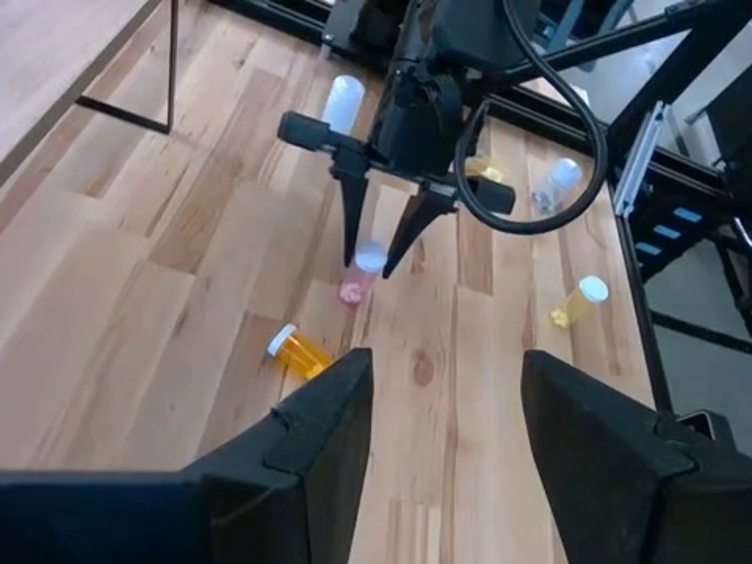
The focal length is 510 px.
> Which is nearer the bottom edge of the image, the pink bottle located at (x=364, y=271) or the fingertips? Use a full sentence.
The fingertips are closer to the bottom edge than the pink bottle located at (x=364, y=271).
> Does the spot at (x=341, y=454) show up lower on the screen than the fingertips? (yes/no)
Yes.
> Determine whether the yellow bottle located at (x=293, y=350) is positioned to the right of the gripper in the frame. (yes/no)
No
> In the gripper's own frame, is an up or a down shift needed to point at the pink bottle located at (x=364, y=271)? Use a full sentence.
In the gripper's frame, pointing straight at the pink bottle located at (x=364, y=271) requires the gripper to move down.
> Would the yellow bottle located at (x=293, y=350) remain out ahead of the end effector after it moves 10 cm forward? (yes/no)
Yes
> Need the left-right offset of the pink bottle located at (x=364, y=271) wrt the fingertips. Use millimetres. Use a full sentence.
With respect to the gripper tips, the lateral displacement of the pink bottle located at (x=364, y=271) is 48 mm to the left.
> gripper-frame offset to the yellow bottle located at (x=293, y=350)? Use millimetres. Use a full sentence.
The hand-frame displacement from the fingertips to the yellow bottle located at (x=293, y=350) is 99 mm to the left, 119 mm down and 244 mm forward.
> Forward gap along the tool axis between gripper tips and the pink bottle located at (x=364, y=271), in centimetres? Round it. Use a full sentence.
The along-axis distance from the fingertips to the pink bottle located at (x=364, y=271) works out to 28 cm.
